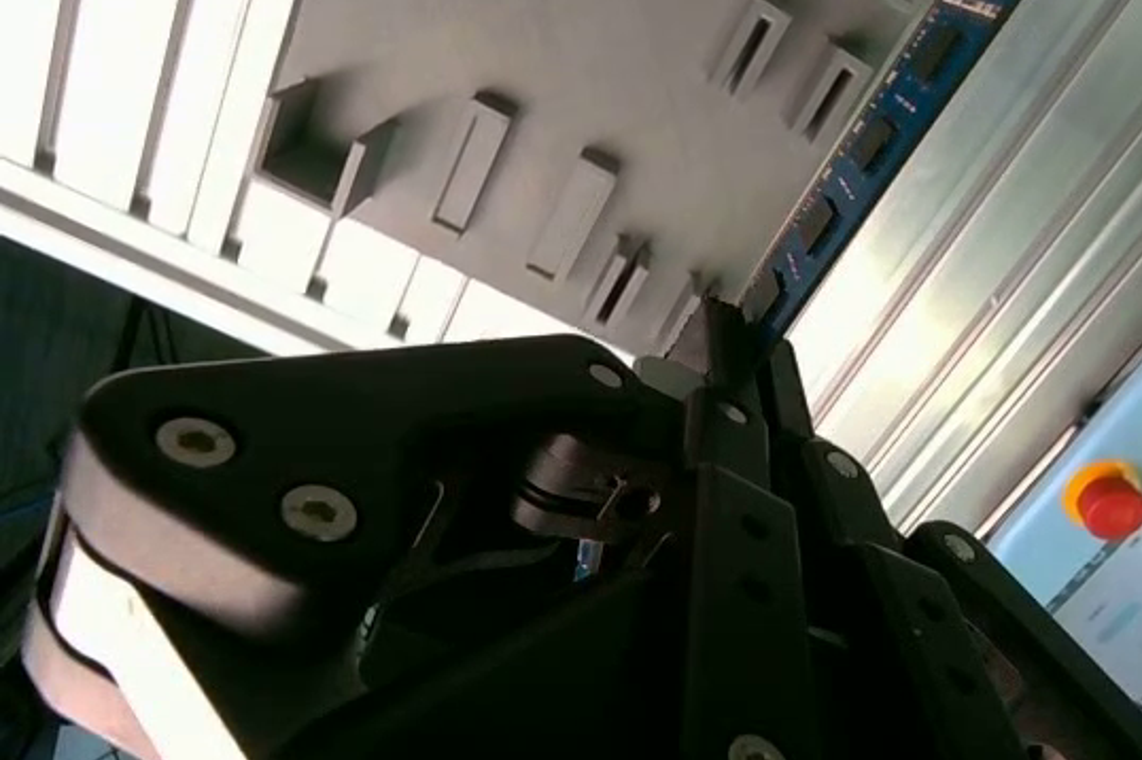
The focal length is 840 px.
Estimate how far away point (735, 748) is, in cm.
6.8
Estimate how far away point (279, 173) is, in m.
0.318
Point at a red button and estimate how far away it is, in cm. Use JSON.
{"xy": [1115, 512], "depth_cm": 38.2}
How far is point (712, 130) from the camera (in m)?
0.343
